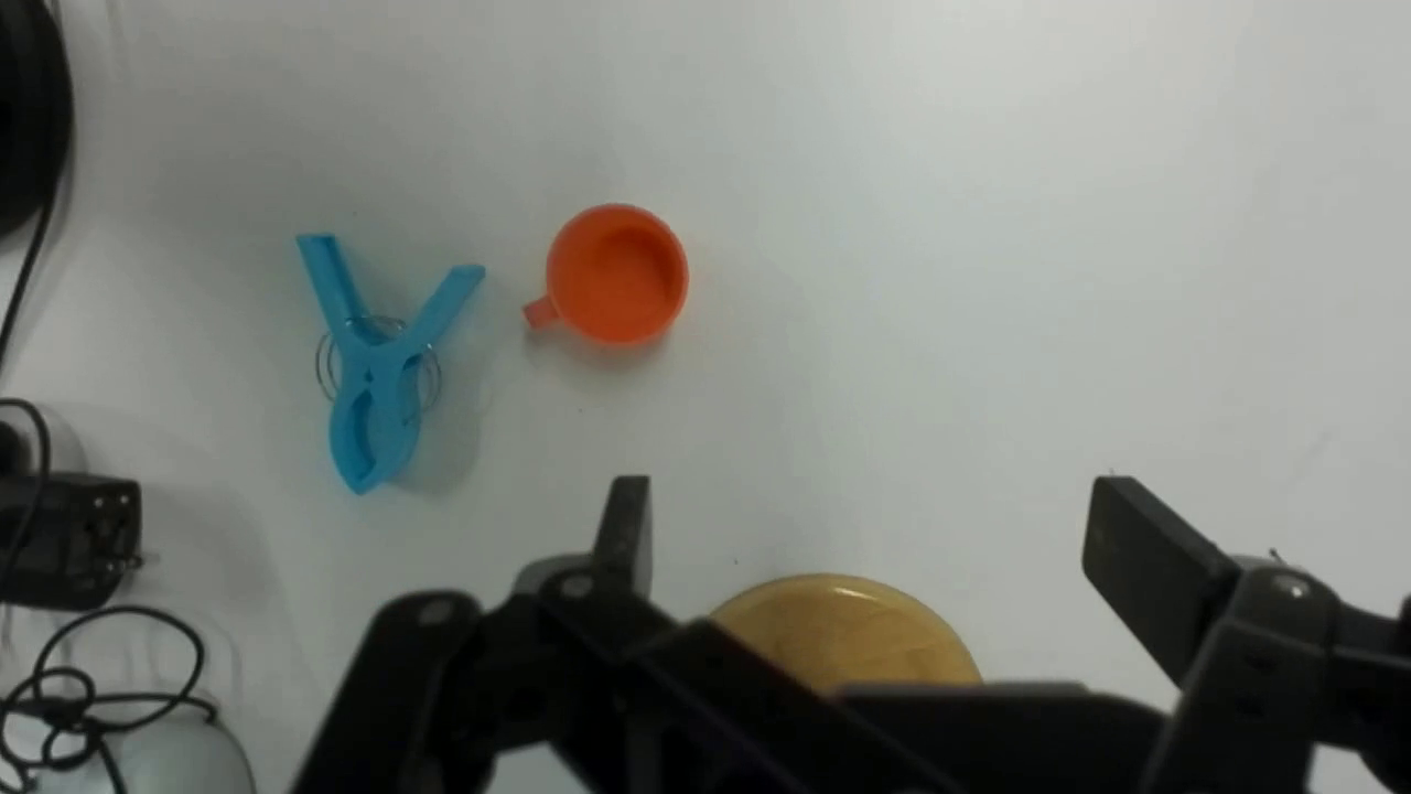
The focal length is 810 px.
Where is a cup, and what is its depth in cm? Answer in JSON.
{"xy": [617, 279], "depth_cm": 35.2}
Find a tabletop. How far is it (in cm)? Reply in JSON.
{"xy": [936, 309], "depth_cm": 35.9}
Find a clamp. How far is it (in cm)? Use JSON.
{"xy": [375, 373], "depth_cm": 36.5}
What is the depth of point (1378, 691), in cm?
11.1
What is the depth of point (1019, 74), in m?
0.333
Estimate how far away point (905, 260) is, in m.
0.355
